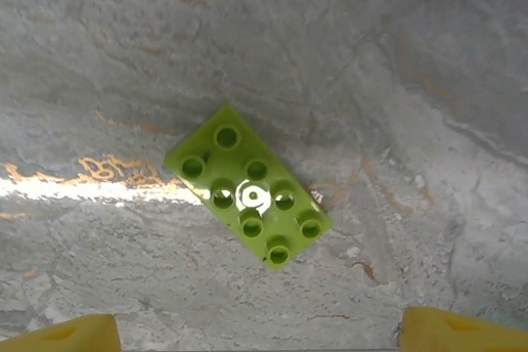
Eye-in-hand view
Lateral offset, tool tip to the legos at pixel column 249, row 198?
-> Left: 0.003 metres
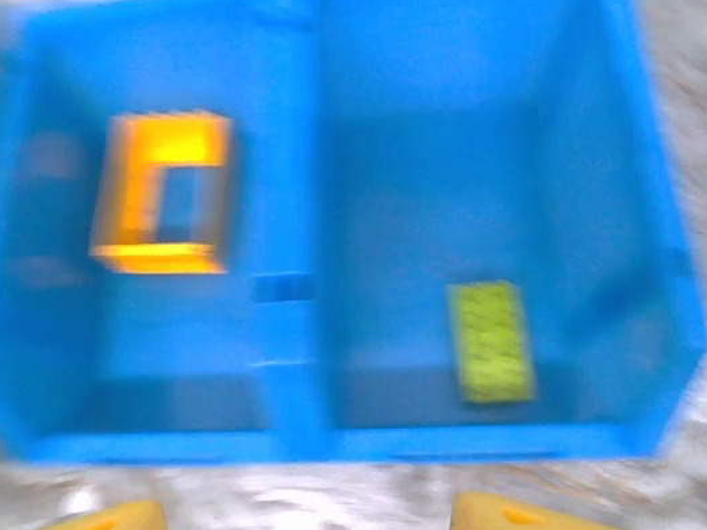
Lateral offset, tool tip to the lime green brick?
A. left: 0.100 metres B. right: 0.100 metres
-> B
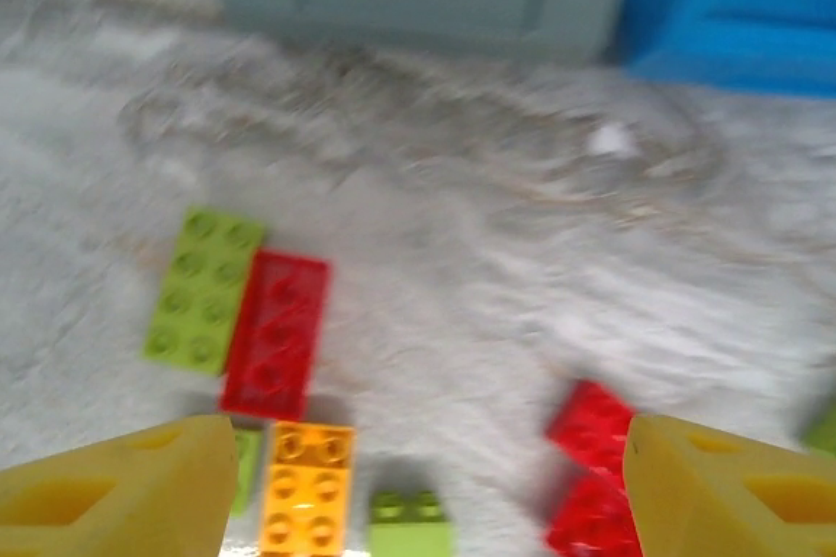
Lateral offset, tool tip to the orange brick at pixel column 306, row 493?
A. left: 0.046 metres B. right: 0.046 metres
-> A
